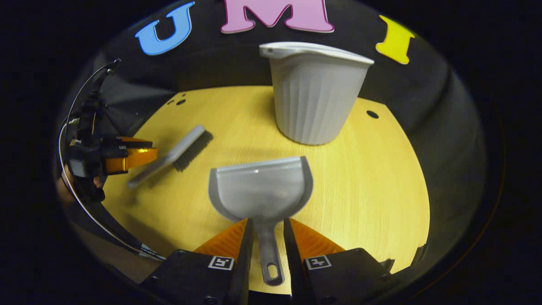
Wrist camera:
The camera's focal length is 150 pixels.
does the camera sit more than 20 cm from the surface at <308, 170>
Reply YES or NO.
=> YES
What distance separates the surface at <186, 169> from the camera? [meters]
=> It's about 0.297 m away.
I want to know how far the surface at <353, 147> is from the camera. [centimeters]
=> Looks like 31.8 cm.
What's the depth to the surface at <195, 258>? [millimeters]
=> The depth is 57 mm.
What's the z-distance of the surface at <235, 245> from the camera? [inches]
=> I'd say 3.5 in.
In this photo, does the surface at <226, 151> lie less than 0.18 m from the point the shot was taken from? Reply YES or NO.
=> NO
